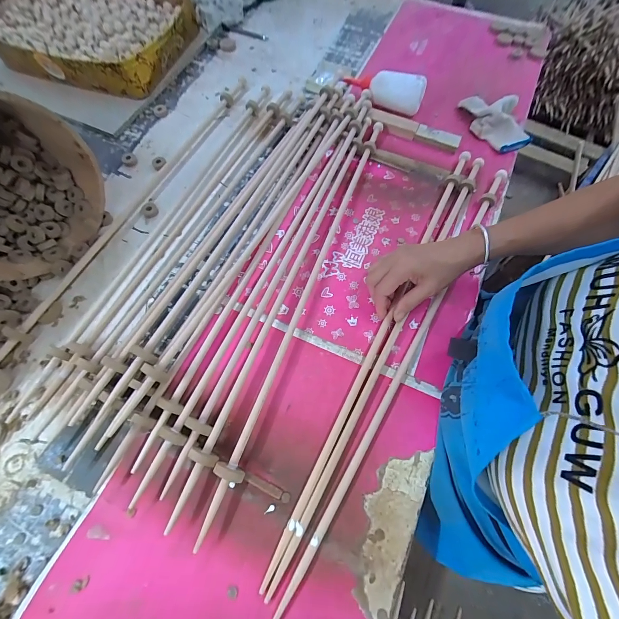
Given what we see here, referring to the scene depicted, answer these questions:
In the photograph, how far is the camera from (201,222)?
0.512m

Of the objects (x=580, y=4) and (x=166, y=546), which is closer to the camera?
(x=166, y=546)

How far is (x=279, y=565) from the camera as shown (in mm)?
330

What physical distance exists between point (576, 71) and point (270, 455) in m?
1.786

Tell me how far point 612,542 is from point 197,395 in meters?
0.385

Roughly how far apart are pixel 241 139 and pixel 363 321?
0.434 meters

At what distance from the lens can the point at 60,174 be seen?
46.6 centimetres

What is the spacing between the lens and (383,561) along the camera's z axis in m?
0.337

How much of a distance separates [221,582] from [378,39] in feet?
3.345

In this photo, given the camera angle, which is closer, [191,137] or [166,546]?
[166,546]

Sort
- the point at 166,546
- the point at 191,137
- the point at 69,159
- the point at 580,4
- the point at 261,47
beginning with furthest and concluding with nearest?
1. the point at 580,4
2. the point at 261,47
3. the point at 191,137
4. the point at 69,159
5. the point at 166,546

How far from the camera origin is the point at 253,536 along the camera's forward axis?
0.344m

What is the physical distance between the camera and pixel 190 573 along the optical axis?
1.084 feet

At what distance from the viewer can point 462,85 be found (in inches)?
25.95

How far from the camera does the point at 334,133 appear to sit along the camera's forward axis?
0.548 metres

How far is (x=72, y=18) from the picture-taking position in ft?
2.183

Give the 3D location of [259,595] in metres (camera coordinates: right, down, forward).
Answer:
(-0.053, 0.304, 0.324)

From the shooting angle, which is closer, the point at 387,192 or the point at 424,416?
the point at 424,416

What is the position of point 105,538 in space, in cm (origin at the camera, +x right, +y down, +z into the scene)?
(-22.9, 25.7, 34.2)

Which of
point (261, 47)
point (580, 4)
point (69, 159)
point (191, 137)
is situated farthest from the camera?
point (580, 4)

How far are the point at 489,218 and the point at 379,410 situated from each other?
373 mm

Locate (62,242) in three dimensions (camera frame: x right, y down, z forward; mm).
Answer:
(-391, -106, 482)

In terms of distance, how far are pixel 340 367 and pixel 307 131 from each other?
43.1cm
